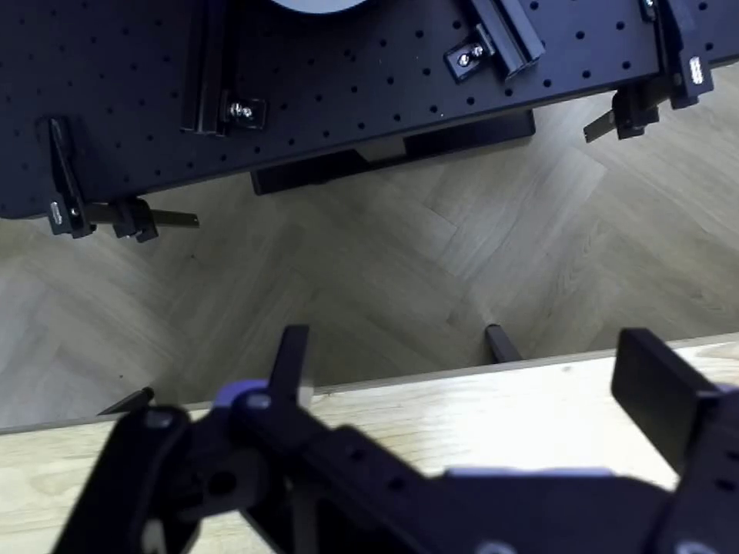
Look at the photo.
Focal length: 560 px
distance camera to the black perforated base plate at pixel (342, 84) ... 51.8 cm
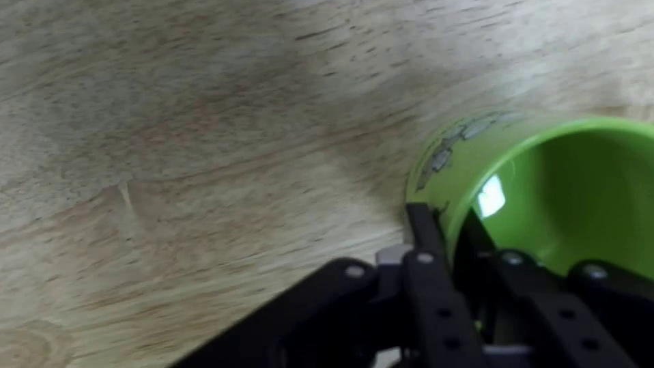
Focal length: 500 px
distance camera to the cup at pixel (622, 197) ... 18.4 cm
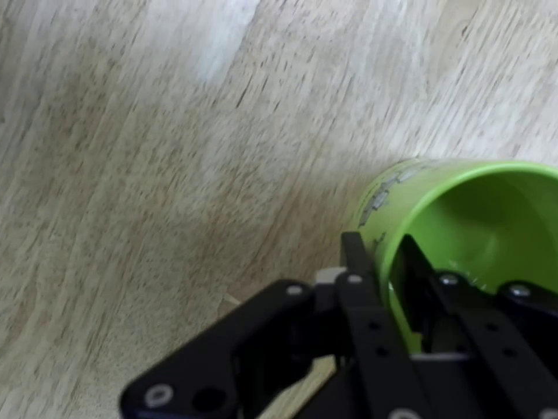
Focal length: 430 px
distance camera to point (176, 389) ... 8.6 cm
